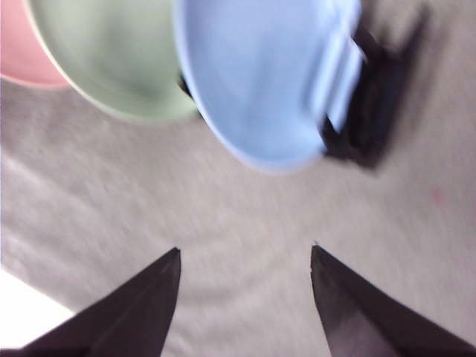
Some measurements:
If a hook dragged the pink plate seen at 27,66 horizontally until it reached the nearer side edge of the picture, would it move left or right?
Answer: Left
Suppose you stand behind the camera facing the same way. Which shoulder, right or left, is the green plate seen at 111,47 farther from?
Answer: Right
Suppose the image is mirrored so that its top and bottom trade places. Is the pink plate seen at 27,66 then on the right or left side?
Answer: Left
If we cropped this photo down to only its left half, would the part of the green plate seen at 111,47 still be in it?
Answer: Yes
